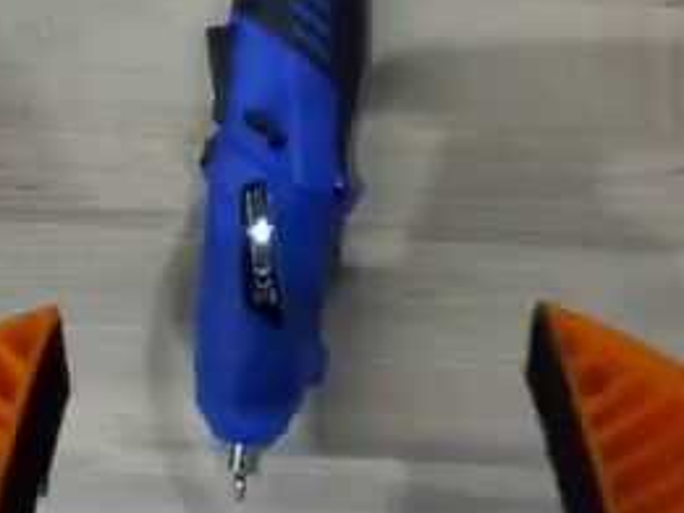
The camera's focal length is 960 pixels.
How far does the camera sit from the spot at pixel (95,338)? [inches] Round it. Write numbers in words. fifteen inches
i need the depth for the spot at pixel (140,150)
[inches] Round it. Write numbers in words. fourteen inches
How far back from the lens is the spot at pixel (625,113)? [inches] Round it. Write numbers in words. fifteen inches
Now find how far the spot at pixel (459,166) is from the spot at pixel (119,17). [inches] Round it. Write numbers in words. six inches
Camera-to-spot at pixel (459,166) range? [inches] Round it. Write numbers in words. fifteen inches
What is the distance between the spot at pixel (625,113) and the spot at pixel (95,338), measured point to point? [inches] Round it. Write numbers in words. nine inches
